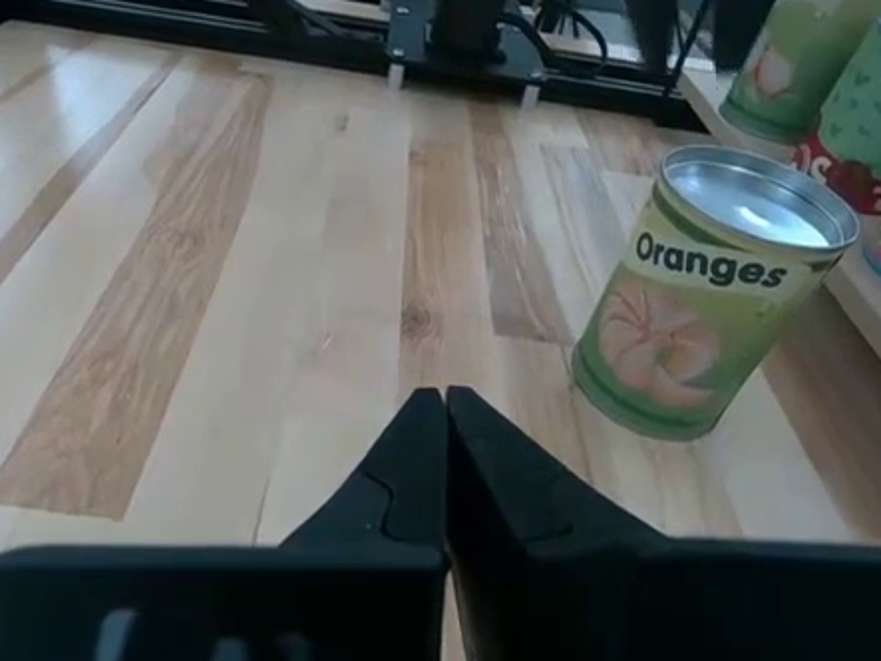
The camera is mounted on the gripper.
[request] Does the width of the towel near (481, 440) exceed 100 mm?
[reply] I don't see any towel in this image.
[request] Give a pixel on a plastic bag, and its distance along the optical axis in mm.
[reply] There isn't a plastic bag in this view.
